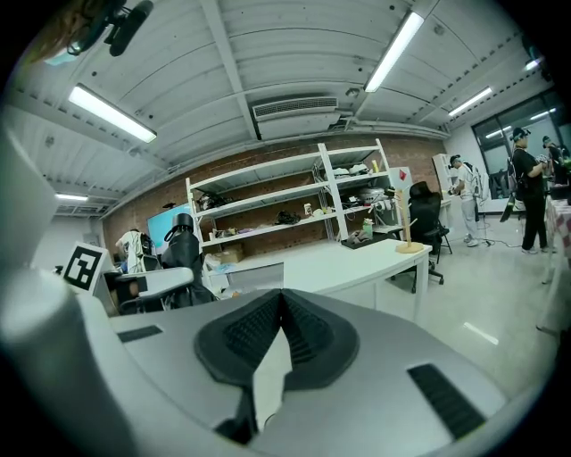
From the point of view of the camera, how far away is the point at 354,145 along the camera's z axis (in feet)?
7.775

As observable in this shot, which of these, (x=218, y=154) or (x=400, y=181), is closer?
(x=400, y=181)

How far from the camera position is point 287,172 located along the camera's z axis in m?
2.240

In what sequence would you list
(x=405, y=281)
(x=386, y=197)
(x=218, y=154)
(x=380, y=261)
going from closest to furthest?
(x=380, y=261), (x=405, y=281), (x=386, y=197), (x=218, y=154)

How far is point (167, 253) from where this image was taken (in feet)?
0.537

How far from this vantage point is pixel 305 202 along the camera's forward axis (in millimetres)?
2338

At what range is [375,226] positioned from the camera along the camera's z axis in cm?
218.8

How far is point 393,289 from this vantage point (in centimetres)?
128.4

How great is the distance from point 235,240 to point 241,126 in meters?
2.078

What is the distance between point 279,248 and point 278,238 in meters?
0.177

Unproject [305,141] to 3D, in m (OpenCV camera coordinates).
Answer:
(0.415, -1.616, 2.354)

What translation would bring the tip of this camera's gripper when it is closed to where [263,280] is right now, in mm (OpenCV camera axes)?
(-333, 874, 2016)

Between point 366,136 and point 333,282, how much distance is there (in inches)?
129.05

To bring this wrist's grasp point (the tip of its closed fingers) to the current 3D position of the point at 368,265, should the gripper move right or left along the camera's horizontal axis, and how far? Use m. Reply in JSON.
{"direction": "right", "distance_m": 0.418}

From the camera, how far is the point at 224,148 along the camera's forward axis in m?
2.176

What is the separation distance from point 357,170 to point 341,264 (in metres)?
1.683

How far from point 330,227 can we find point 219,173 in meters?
2.296

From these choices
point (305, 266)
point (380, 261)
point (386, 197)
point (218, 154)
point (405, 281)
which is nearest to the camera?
point (380, 261)

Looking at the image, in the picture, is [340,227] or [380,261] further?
[340,227]

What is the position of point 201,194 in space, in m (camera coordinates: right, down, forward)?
(-1.513, -0.560, 2.205)

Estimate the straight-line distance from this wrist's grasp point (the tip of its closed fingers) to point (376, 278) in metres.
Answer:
0.604

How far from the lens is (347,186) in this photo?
7.544 feet

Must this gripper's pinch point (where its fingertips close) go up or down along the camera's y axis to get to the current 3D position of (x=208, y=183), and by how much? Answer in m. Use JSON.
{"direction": "up", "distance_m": 0.638}

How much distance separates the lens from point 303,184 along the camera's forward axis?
2.338 metres

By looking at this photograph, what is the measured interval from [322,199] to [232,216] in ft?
5.361

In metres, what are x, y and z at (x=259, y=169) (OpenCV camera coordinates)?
(-0.342, -0.764, 1.754)
